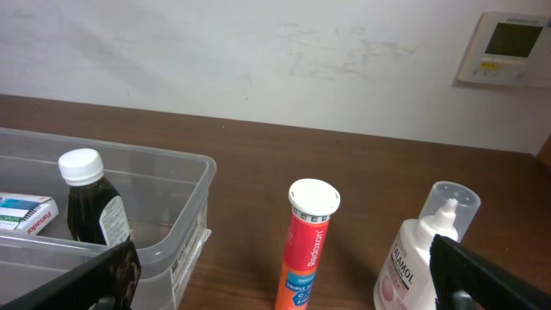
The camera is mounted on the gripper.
If the gripper slid straight sideways into the black bottle near 96,214, which side of the black bottle near 96,214, as the camera sees it, would take the hit, right or left?
Answer: right
If the black bottle near 96,214 were moved to the opposite side of the gripper, would it then be to the left of the gripper from the camera's view?
Answer: no
